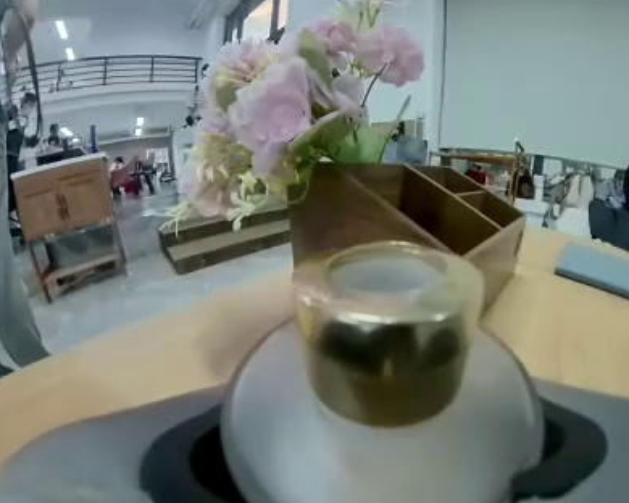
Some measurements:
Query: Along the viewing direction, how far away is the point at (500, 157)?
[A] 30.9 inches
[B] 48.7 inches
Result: B
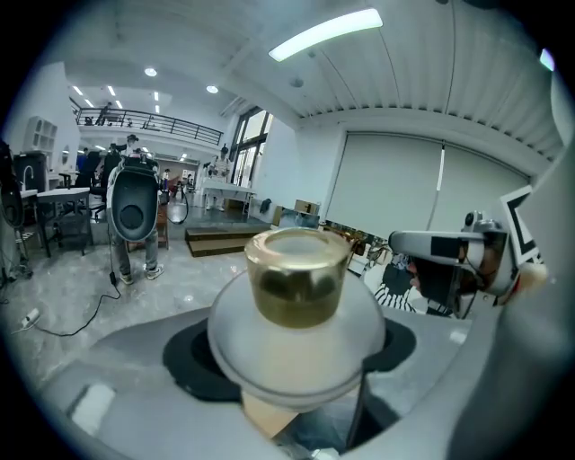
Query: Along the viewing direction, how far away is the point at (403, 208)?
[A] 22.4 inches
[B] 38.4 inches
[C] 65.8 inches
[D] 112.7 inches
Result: C
